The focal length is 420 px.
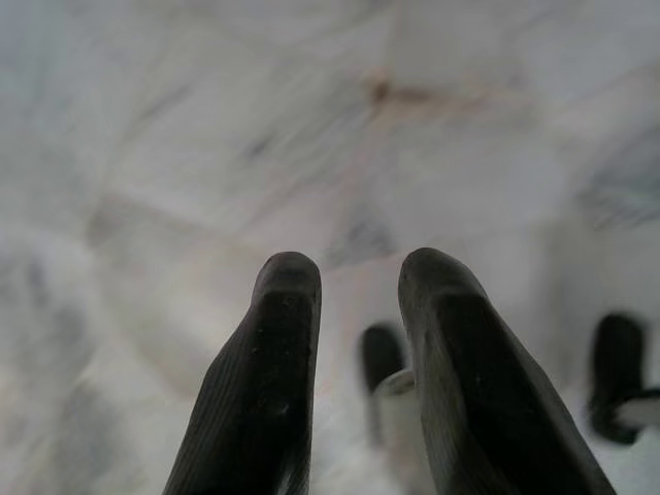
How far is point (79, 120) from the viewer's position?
756mm

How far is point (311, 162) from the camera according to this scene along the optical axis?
2.248 feet

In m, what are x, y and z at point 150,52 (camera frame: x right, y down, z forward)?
(-0.330, -0.351, 0.757)

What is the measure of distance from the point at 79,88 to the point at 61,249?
29.7cm

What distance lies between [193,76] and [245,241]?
321 millimetres

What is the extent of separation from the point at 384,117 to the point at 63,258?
1.973 ft

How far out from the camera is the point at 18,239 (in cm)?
73.3

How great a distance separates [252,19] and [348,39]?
0.179 metres

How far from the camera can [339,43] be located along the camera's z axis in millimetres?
727

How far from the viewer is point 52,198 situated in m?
0.741

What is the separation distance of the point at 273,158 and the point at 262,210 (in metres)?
0.091

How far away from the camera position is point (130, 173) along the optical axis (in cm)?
73.5

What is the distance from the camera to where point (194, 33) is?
753 mm

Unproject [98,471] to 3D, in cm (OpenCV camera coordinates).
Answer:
(-38.7, 37.9, 69.1)

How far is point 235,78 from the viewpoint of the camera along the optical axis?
0.736m

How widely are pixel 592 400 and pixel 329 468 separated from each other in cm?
42.6

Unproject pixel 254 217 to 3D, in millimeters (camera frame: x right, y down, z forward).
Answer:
(-126, -45, 683)

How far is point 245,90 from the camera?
0.730 meters
